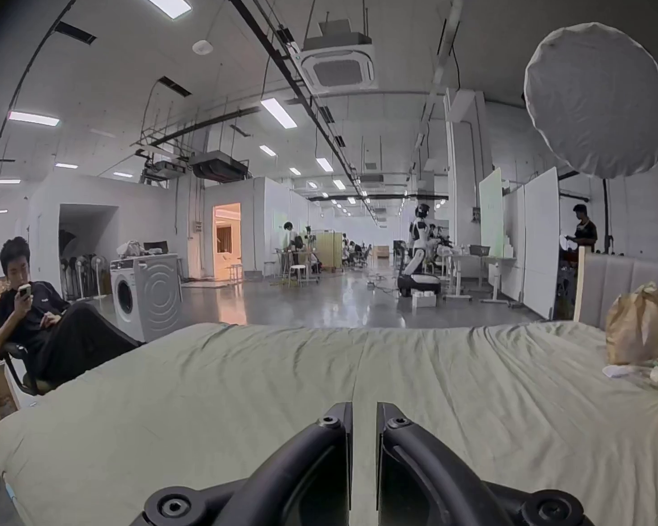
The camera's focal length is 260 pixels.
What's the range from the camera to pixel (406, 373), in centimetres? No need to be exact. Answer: Approximately 62 centimetres.
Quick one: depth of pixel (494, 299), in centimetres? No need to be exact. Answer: Approximately 329 centimetres.
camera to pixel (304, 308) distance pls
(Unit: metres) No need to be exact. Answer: Around 3.77 metres.
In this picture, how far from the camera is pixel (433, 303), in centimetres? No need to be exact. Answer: 331 centimetres, roughly.
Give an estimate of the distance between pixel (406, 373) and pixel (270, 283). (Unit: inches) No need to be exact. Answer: That's roughly 228 inches.
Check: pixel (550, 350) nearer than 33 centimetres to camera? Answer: nope
